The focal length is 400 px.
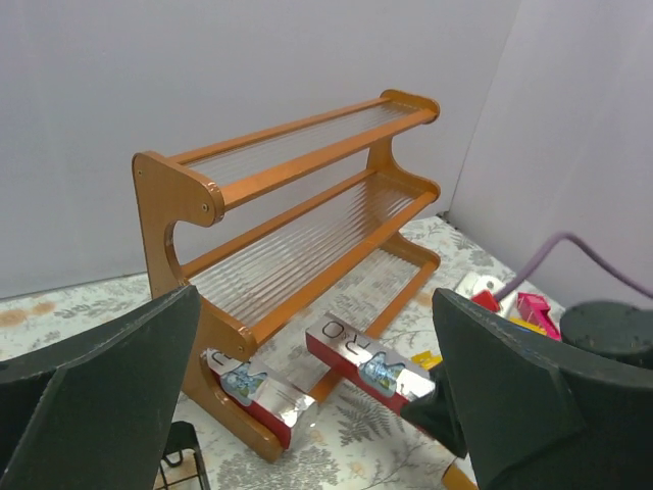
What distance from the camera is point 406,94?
669mm

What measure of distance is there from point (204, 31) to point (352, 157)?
339 millimetres

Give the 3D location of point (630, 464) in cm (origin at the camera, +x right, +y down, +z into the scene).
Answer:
(4.7, 3.2, 6.0)

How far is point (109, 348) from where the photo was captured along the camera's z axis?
0.088 meters

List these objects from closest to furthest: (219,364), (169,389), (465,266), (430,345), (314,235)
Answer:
(169,389)
(219,364)
(314,235)
(430,345)
(465,266)

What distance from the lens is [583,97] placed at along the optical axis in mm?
691

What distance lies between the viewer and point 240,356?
0.382 m

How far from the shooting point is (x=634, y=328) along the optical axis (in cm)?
26.2

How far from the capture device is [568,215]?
0.747 meters

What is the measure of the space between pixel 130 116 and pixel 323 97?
311 millimetres

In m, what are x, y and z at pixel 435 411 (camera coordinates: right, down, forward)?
(0.112, 0.156, 0.381)

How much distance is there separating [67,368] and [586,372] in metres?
0.095

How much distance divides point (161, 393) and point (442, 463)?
45.0 centimetres

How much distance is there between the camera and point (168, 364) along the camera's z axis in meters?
0.121

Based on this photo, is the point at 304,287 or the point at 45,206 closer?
the point at 304,287

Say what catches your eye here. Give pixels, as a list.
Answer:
- shelf (296, 204)

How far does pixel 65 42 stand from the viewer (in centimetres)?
48.6

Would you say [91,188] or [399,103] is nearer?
[91,188]
